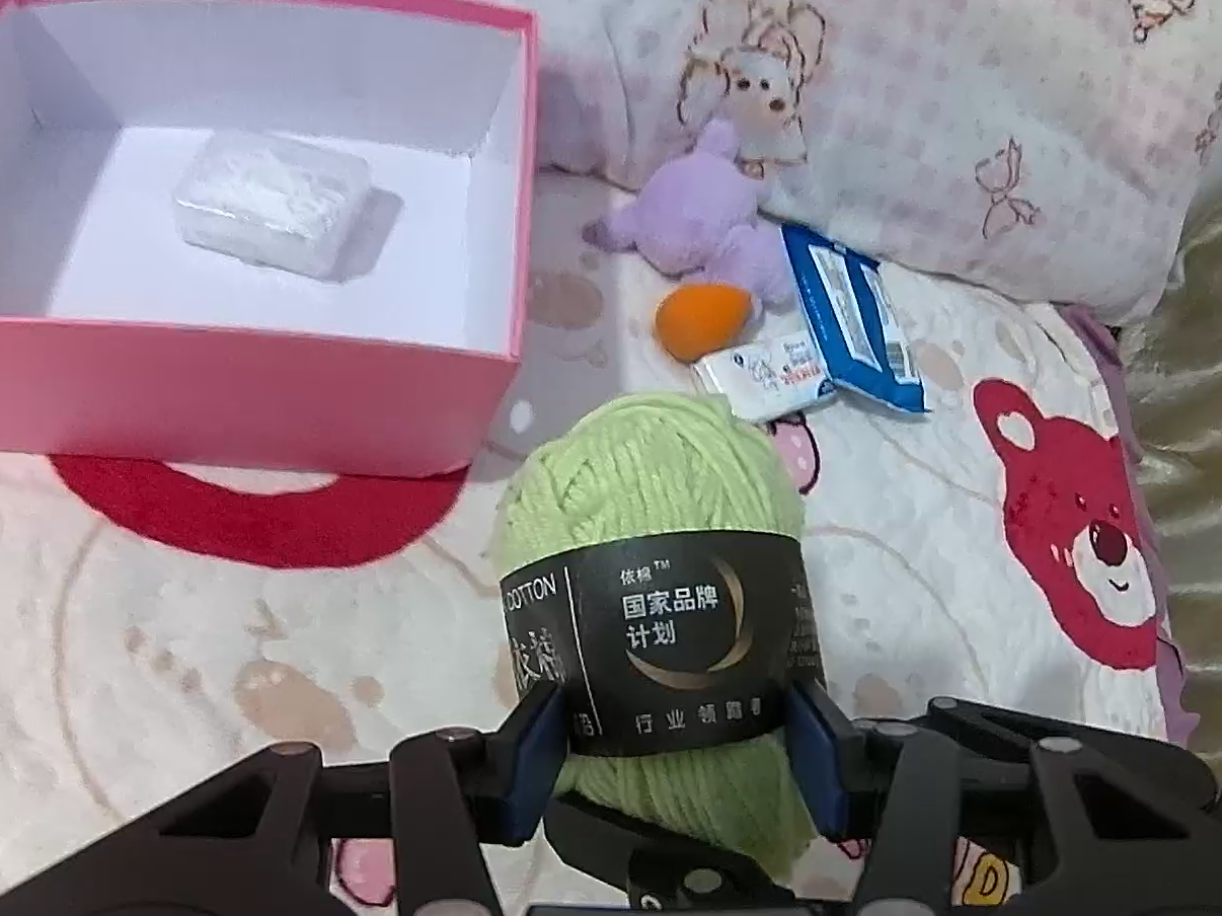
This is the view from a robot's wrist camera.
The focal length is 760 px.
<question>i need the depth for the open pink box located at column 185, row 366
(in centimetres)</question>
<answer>21.1 centimetres.</answer>
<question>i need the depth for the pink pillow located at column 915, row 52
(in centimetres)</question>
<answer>39.8 centimetres.</answer>
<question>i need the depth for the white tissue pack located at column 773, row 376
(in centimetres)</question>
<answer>41.1 centimetres.</answer>
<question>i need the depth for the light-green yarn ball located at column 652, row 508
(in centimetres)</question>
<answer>15.1 centimetres.</answer>
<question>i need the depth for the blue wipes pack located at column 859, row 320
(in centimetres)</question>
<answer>44.3 centimetres.</answer>
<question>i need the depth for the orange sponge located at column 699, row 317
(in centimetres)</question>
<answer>38.7 centimetres.</answer>
